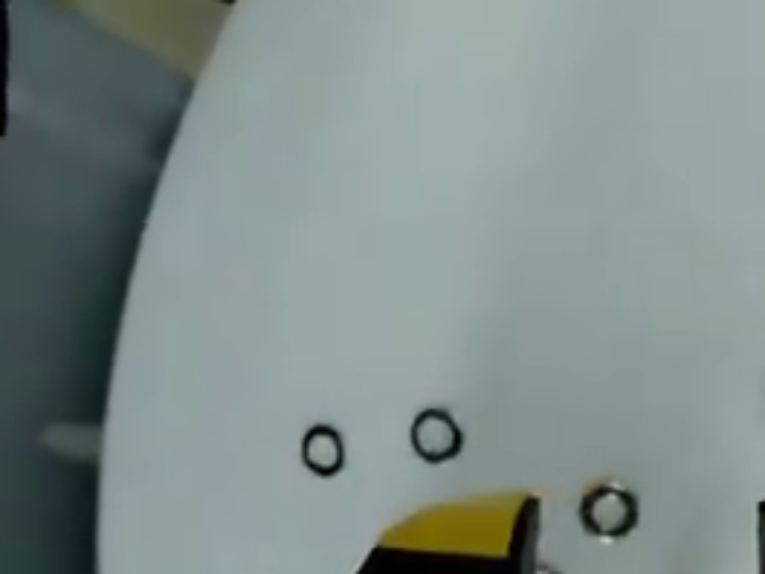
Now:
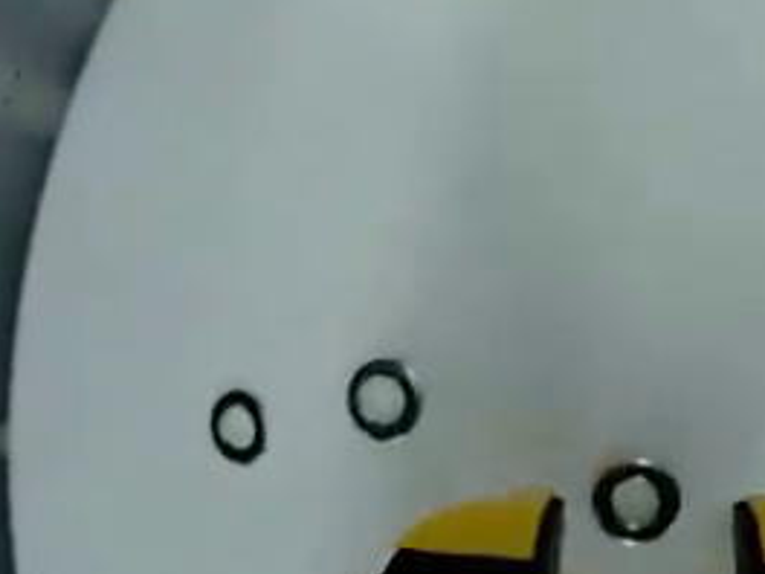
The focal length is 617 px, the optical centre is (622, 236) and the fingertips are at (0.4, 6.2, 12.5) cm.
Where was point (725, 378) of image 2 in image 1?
[673, 433]
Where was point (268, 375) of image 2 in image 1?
[346, 413]
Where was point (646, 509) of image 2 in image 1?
[614, 518]
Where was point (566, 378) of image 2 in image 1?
[565, 425]
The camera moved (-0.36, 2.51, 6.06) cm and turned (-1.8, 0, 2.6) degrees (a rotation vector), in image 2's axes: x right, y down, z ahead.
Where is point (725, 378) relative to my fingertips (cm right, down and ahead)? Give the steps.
Same point in image 1: (673, 433)
Lens distortion: small
With the camera's turn undone = (673, 433) rotated by (1.8, 0, -2.6) degrees = (681, 409)
Disparity in x = 681 - 725 = -44 px
Pixels from centre = 681 - 622 = 59 px
Depth = (focal length * move right - pixels from centre * move ahead) / disparity = (617 * (-0.36) - 59 * 6.06) / (-44) = (-222.12 - 357.54) / (-44) = -579.66 / (-44) = 13.2 cm
Right of the camera = (x - centre x) * depth / focal length = (725 - 622) * 13.2 / 617 = 2.2 cm
Down from the camera = (y - centre y) * depth / focal length = (378 - 236) * 13.2 / 617 = 3.0 cm
Offset = (right, down, depth) - fingertips = (2.2, 3.0, 13.2) - (0.4, 6.2, 12.5) = (1.8, -3.2, 0.7) cm
Between the fingers? no
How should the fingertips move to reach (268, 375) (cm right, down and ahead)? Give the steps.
Same point in image 1: (346, 413)
Lens distortion: too large to triangulate
Estimated depth ≈ 13.1 cm
Right of the camera ≈ -8.7 cm
Down from the camera ≈ 3.4 cm
Offset = (right, down, depth) - fingertips = (-8.7, 3.4, 13.1) - (0.4, 6.2, 12.5) = (-9.1, -2.8, 0.6) cm
Between the fingers? no
